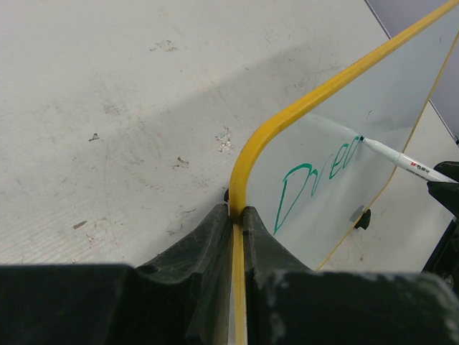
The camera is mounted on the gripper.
What lateral correction lines the TCP up with the marker? Give it in metres. No need to be exact. Use a full sentence.
Answer: Taken left-right from the claw, the marker is located 0.12 m right.
How deep is the marker relative to the fingertips, in the gripper's pointing direction? Give it in metres. No need to be exact. Use a full sentence.
Answer: The approach depth from the fingertips to the marker is about 0.08 m.
